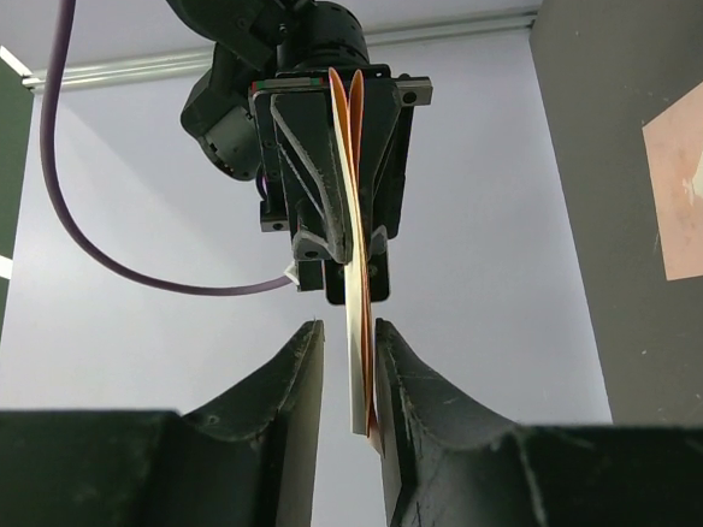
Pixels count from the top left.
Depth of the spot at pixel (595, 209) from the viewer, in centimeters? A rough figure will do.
63cm
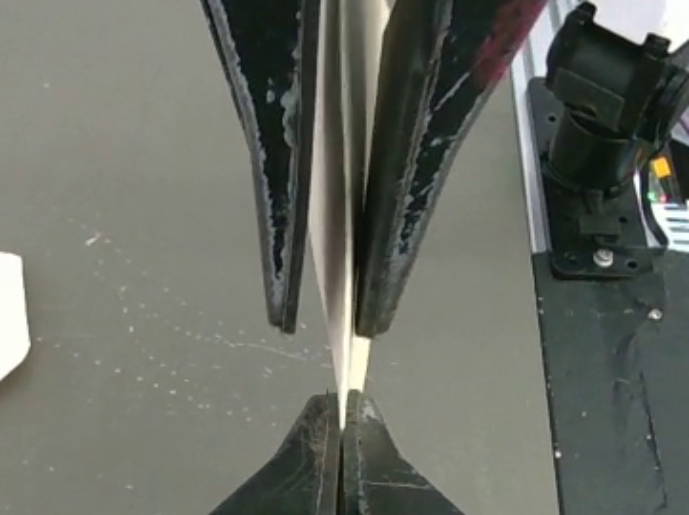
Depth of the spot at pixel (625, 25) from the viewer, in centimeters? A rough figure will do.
44cm
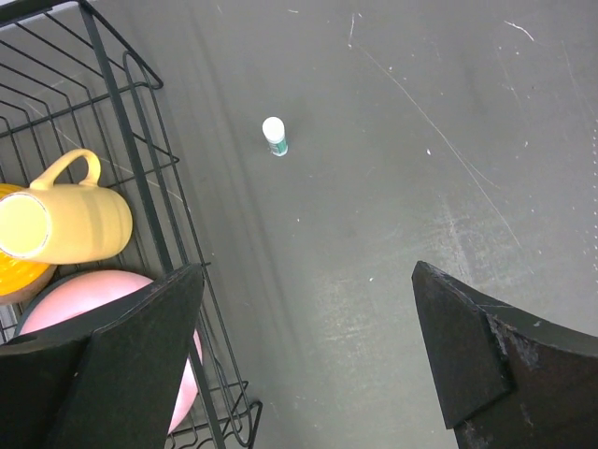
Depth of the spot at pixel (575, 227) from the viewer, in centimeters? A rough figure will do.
41cm
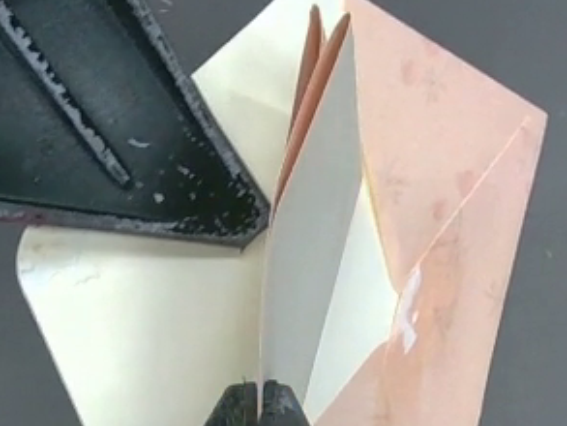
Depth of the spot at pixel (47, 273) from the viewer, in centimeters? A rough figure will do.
16cm
